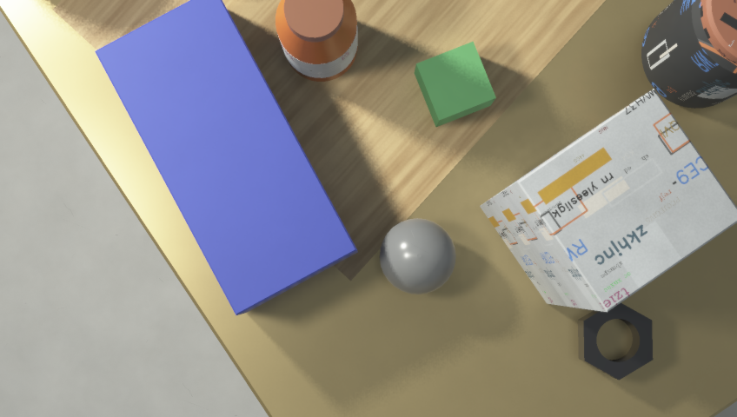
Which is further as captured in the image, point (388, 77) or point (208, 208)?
point (388, 77)

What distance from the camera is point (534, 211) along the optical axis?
1.920ft

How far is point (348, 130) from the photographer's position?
2.530 feet

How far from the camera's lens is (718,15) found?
62.9 cm

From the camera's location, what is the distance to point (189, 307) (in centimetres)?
149.0

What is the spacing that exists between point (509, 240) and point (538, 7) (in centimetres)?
14.2

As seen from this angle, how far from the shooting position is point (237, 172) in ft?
2.334

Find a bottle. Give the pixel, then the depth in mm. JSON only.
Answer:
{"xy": [318, 36], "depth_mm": 667}

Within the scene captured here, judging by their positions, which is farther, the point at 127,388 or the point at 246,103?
the point at 127,388

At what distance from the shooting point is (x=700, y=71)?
0.677 m

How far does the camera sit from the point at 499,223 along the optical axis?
0.734m

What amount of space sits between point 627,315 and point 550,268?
113 millimetres

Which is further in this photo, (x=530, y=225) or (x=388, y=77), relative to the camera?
(x=388, y=77)

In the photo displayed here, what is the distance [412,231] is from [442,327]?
0.069 metres

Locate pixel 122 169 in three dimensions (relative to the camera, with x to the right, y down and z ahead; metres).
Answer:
(-0.143, -0.022, 0.770)

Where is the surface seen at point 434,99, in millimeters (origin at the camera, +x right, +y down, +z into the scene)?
(36, -61, 738)

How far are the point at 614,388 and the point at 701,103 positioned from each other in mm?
170

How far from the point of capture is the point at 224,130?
713 mm
